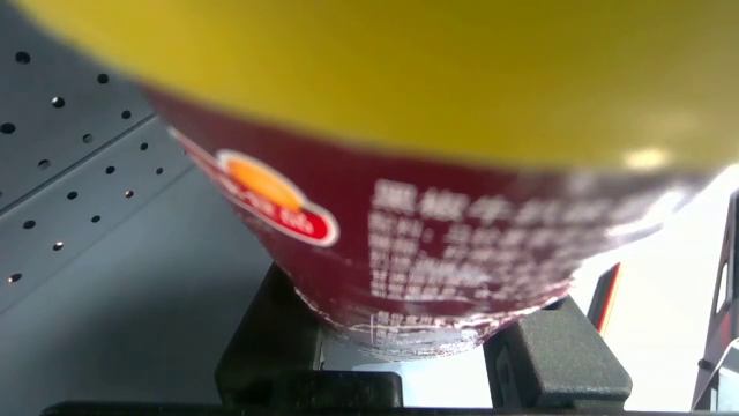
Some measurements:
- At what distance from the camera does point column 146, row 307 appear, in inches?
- About 8.9 in.
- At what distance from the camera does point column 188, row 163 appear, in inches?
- About 11.1 in.
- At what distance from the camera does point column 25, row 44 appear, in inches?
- About 6.8 in.
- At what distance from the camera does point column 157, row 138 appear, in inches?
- About 9.8 in.
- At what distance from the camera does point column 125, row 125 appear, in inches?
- About 9.0 in.
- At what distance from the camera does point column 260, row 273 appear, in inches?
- About 9.6 in.
